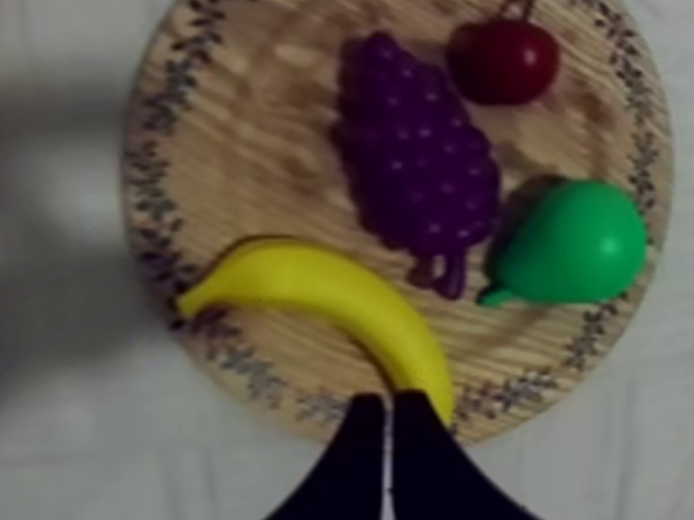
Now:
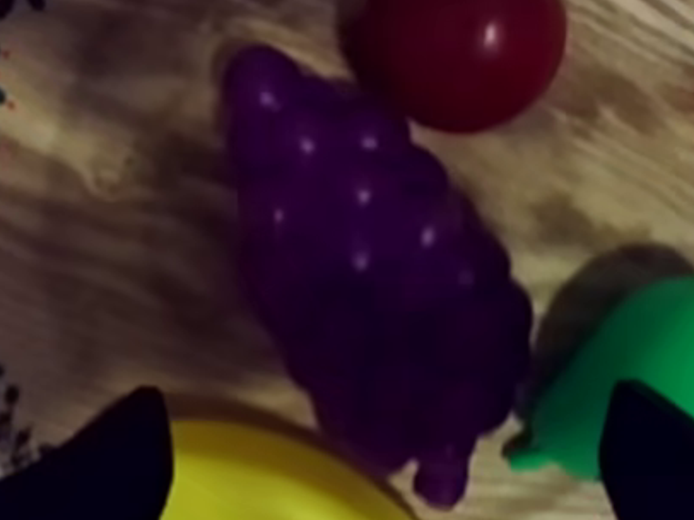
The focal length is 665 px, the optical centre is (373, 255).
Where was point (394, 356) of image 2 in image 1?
[440, 173]
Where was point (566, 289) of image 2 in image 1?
[513, 194]
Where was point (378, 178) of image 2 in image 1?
[436, 92]
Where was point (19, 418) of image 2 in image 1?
[176, 242]
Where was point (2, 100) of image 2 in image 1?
[220, 42]
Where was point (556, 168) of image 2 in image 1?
[509, 128]
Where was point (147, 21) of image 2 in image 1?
[308, 19]
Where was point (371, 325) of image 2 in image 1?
[431, 157]
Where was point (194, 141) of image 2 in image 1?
[324, 85]
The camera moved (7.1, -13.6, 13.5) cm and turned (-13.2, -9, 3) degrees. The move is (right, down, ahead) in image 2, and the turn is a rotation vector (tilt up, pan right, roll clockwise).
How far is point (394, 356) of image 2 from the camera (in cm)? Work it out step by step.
In image 1: (440, 173)
Lens distortion: small
Corrected for the turn = (440, 173) rotated by (13.2, 9, -3) degrees = (547, -2)
Parallax in y = -2 - 356 = -358 px
Pixels from centre = -2 - 255 = -257 px
Depth = (focal length * move down - pixels from centre * move ahead) / parallax = (665 * (-13.6) - (-257) * 13.5) / (-358) = (-9044 - (-3469.5)) / (-358) = -5574.5 / (-358) = 15.6 cm
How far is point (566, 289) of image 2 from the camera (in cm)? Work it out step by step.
In image 1: (513, 194)
Lens distortion: small
Corrected for the turn = (513, 194) rotated by (13.2, 9, -3) degrees = (630, 15)
Parallax in y = 15 - 289 = -274 px
Pixels from centre = 15 - 255 = -240 px
Depth = (focal length * move down - pixels from centre * move ahead) / parallax = (665 * (-13.6) - (-240) * 13.5) / (-274) = (-9044 - (-3240)) / (-274) = -5804 / (-274) = 21.2 cm
